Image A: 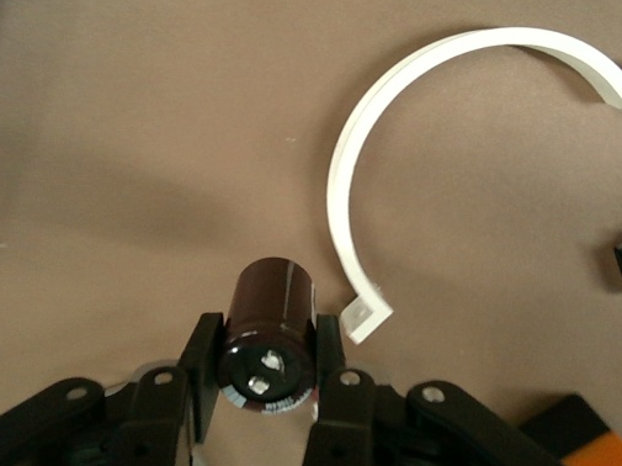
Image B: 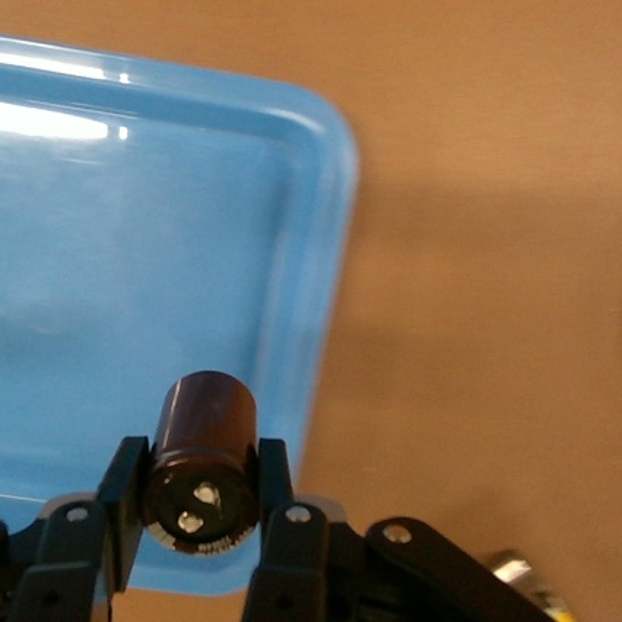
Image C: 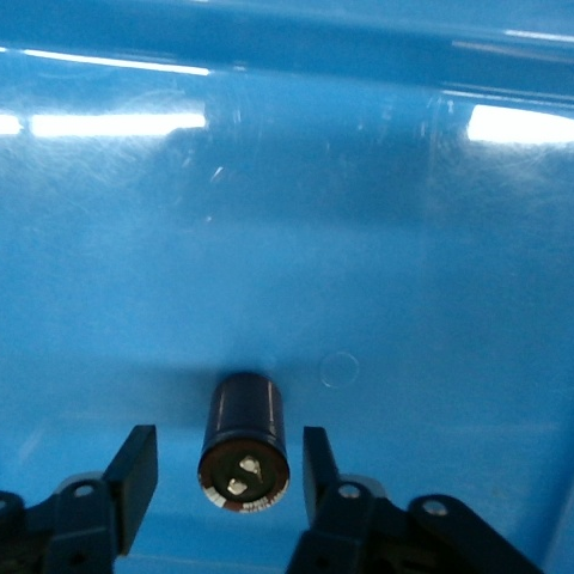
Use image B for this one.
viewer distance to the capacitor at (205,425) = 0.145 m
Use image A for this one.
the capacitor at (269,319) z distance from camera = 0.139 m
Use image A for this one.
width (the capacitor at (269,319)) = 0.026 m
